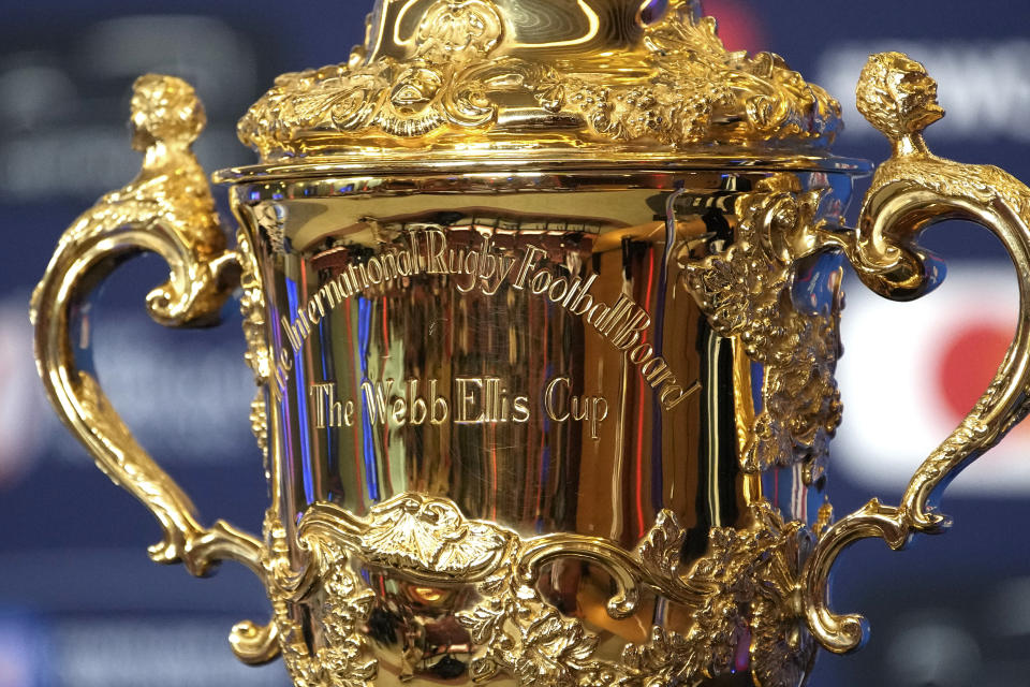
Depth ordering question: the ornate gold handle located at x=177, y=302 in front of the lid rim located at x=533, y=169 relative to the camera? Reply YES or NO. NO
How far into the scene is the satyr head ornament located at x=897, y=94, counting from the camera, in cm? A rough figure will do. 44 cm
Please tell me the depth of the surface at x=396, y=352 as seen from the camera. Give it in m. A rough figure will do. 0.44 m
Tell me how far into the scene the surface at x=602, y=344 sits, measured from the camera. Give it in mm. 427 mm
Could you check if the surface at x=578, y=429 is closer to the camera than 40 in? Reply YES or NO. YES
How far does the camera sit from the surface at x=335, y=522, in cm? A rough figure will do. 45 cm
